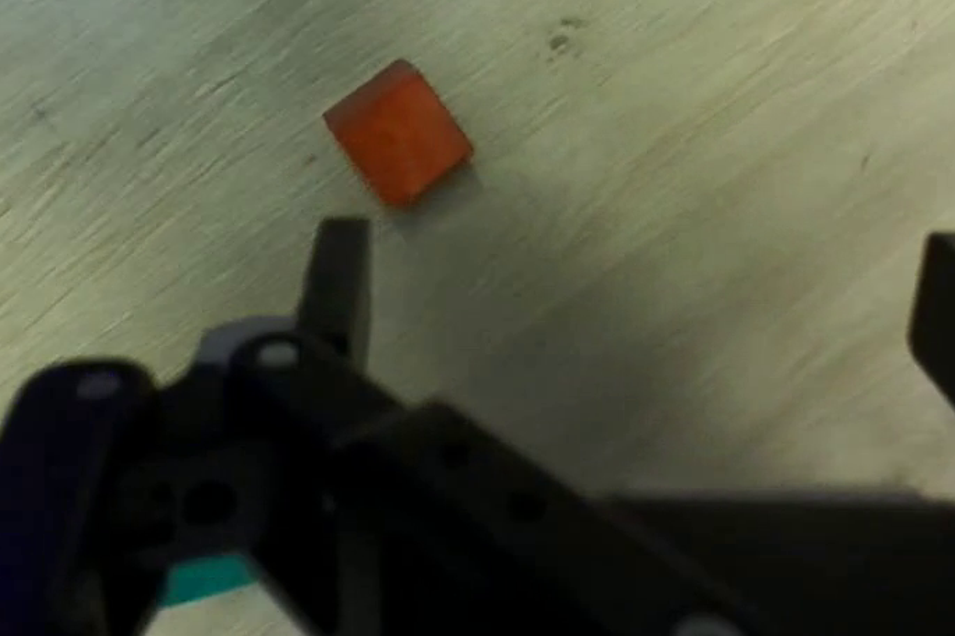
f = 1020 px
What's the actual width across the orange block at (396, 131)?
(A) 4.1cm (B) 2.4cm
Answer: A
